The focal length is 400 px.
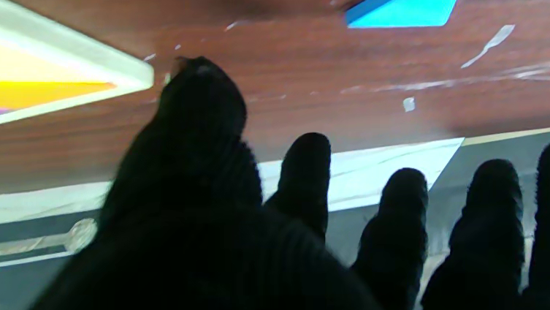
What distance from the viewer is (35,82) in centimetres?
21.9

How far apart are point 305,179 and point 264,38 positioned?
0.357ft

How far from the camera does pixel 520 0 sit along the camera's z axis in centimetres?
18.1

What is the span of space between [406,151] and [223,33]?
398 mm

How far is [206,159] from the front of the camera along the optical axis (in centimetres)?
7.7

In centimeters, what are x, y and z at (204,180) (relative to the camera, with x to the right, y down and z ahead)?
(-1.2, 0.4, 7.4)

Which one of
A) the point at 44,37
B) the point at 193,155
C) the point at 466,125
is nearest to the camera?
the point at 193,155

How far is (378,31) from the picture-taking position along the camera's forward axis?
206mm

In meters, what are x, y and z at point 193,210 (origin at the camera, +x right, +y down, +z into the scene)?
(-0.012, 0.008, 0.067)

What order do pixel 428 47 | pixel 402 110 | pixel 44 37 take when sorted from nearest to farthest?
pixel 44 37 → pixel 428 47 → pixel 402 110

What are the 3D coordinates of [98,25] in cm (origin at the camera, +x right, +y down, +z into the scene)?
(-7.7, -5.8, 18.9)

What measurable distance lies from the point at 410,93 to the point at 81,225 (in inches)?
18.95

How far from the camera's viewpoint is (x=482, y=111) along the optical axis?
410 mm

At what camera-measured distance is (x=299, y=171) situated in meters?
0.13

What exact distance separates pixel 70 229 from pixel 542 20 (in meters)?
0.60

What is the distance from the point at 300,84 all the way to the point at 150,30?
0.11m

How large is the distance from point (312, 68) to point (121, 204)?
19.4cm

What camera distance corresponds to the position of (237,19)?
190mm

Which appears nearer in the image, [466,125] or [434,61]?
[434,61]

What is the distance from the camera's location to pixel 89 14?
0.18 m

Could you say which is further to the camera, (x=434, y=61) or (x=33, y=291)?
(x=33, y=291)

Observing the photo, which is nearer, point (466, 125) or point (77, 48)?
point (77, 48)

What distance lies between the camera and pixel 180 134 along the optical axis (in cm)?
8.0
